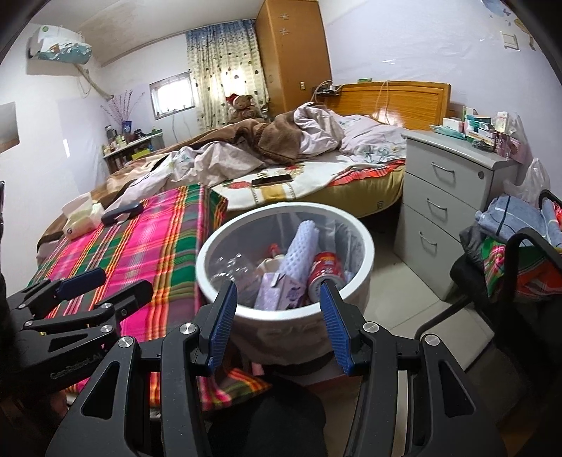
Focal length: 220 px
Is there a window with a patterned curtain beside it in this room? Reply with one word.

Yes

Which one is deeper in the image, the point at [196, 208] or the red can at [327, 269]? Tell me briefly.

The farther one is the point at [196, 208].

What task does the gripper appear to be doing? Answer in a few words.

Handling items in a round bin

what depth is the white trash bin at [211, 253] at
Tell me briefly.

Maybe 308 millimetres.

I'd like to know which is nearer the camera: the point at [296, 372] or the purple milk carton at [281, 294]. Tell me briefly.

I'd say the purple milk carton at [281, 294].

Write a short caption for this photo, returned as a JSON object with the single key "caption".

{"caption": "A black gripper over a round white bin of items in a bedroom"}

